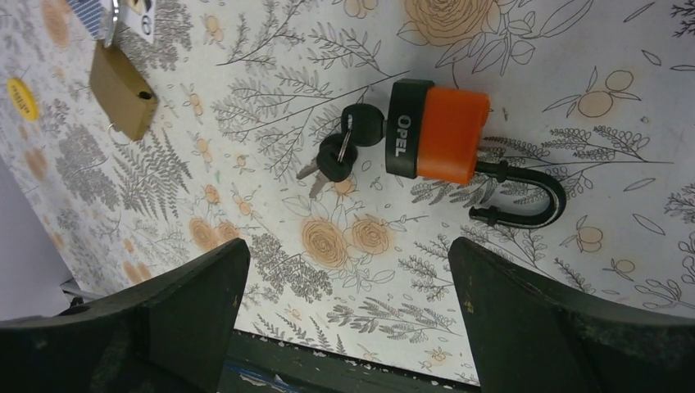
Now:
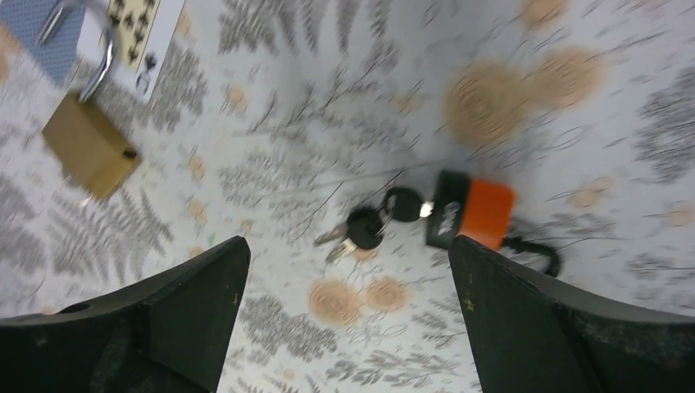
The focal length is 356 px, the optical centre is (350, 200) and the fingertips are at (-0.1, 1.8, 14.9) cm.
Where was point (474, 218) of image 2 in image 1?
[433, 136]
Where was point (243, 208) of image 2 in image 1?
[236, 143]
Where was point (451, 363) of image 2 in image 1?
[446, 320]
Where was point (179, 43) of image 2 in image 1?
out of view
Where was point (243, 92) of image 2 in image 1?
[217, 19]
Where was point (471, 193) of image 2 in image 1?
[427, 104]
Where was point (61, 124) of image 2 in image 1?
[97, 74]
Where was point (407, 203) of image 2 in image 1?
[365, 123]
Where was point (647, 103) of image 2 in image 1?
out of view
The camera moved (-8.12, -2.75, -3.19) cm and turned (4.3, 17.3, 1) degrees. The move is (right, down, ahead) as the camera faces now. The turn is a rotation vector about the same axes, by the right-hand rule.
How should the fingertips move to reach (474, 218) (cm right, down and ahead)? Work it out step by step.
Same point in image 1: (433, 136)
Lens distortion: small
Corrected for the turn = (433, 136) rotated by (-4.3, -17.3, -1) degrees = (323, 164)
Parallax in x = 323 - 474 = -151 px
Pixels from centre = 323 - 350 = -27 px
Depth = (focal length * move right - pixels from centre * move ahead) / parallax = (356 * (-8.12) - (-27) * (-3.19)) / (-151) = (-2890.72 - 86.13) / (-151) = -2976.85 / (-151) = 19.7 cm
Right of the camera = (x - centre x) * depth / focal length = (474 - 350) * 19.7 / 356 = 6.9 cm
Down from the camera = (y - centre y) * depth / focal length = (218 - 200) * 19.7 / 356 = 1.0 cm
Offset = (right, down, depth) - fingertips = (6.9, 1.0, 19.7) - (-0.1, 1.8, 14.9) = (7.0, -0.8, 4.8) cm
Between the fingers? no
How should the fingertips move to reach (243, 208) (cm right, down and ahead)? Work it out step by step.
Same point in image 1: (236, 143)
Lens distortion: small
Corrected for the turn = (236, 143) rotated by (-4.3, -17.3, -1) degrees = (101, 167)
Parallax in x = 101 - 243 = -142 px
Pixels from centre = 101 - 350 = -249 px
Depth = (focal length * move right - pixels from centre * move ahead) / parallax = (356 * (-8.12) - (-249) * (-3.19)) / (-142) = (-2890.72 - 794.31) / (-142) = -3685.03 / (-142) = 26.0 cm
Right of the camera = (x - centre x) * depth / focal length = (243 - 350) * 26.0 / 356 = -7.8 cm
Down from the camera = (y - centre y) * depth / focal length = (208 - 200) * 26.0 / 356 = 0.6 cm
Offset = (right, down, depth) - fingertips = (-7.8, 0.6, 26.0) - (-0.1, 1.8, 14.9) = (-7.7, -1.2, 11.1) cm
Between the fingers? no
